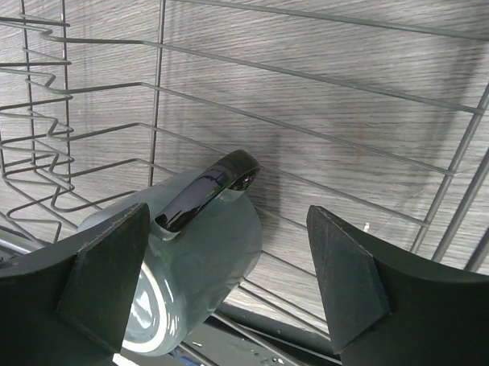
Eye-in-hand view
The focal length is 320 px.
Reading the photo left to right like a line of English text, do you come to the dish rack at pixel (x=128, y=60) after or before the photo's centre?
before

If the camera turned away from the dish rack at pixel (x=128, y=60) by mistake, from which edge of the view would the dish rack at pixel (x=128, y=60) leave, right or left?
left

